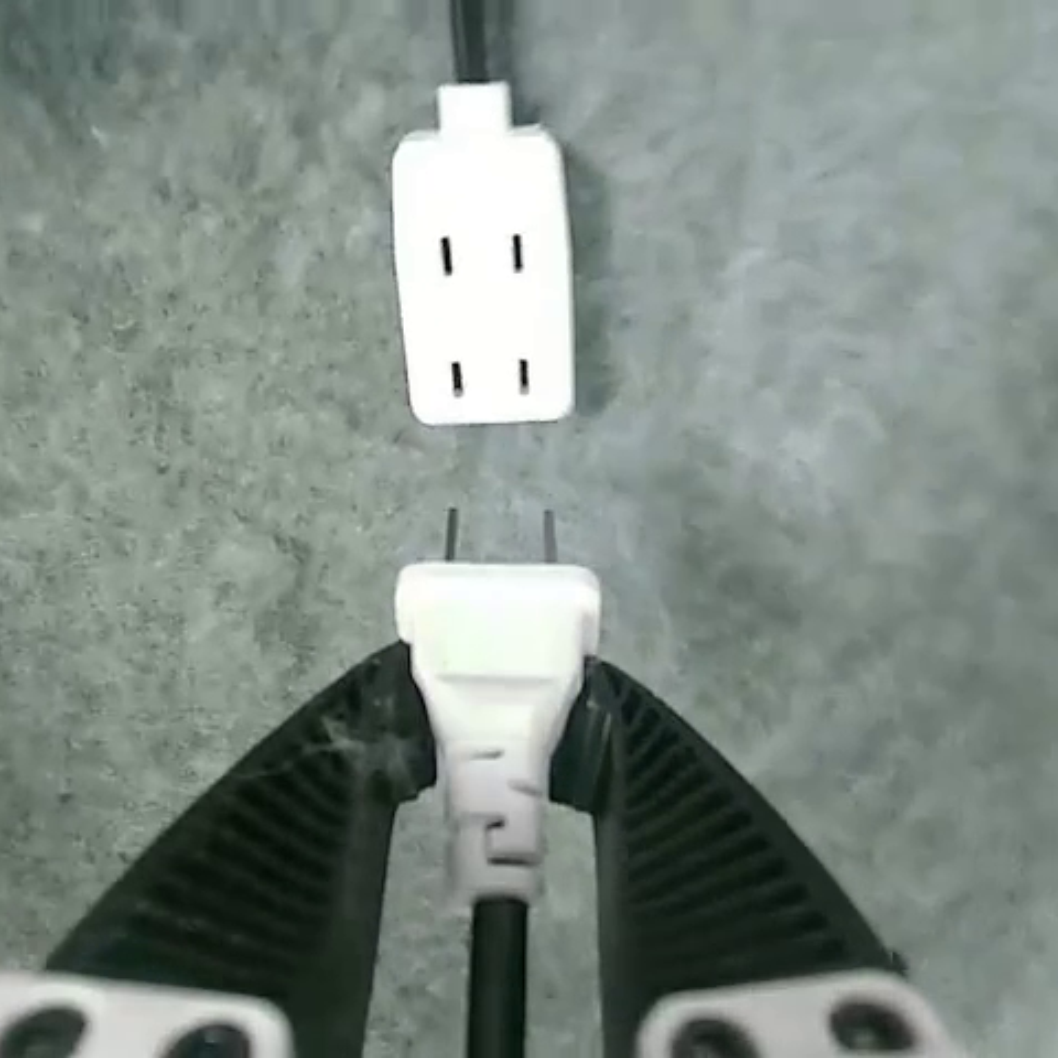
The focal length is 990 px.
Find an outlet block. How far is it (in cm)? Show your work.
Pixel: (481, 276)
Opposite edges: (472, 84), (492, 423)
Size in the image = √((492 − 472)² + (423 − 84)²) = 340 px
Physical size ≈ 5.7 cm
Distance from the camera = focal length × physical size / size in the image = 990 × 5.7 / 340 = 16.6 cm
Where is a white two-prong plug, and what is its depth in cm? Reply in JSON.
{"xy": [499, 627], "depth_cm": 11.5}
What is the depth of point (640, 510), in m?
0.21
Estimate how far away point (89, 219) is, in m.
0.18
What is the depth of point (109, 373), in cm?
19.7
